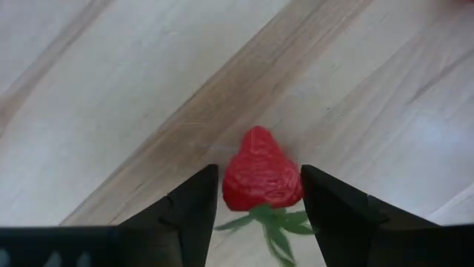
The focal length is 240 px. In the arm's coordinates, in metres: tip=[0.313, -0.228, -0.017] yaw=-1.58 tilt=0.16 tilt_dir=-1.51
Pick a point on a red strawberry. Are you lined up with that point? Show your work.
Red strawberry: at (262, 182)
Going straight down, the gripper lands at: (260, 178)
Error right in the picture: about -0.007 m
Error up in the picture: about 0.015 m
Picture right, in the arm's axes = (cos(yaw), sin(yaw)) = (cos(-1.58), sin(-1.58)) = (-0.009, -1.000)
Picture up, in the arm's axes = (-sin(yaw), cos(yaw)) = (1.000, -0.009)
Move = error right * picture right + error up * picture up = -0.007 * (-0.009, -1.000) + 0.015 * (1.000, -0.009) = (0.015, 0.007) m
New position = tip + move = (0.313, -0.228) + (0.015, 0.007) = (0.328, -0.221) m
Length of the move = sqrt(0.015^2 + 0.007^2) = 0.017 m
Lined up (within 0.02 m)? 0.017 < 0.02, so yes
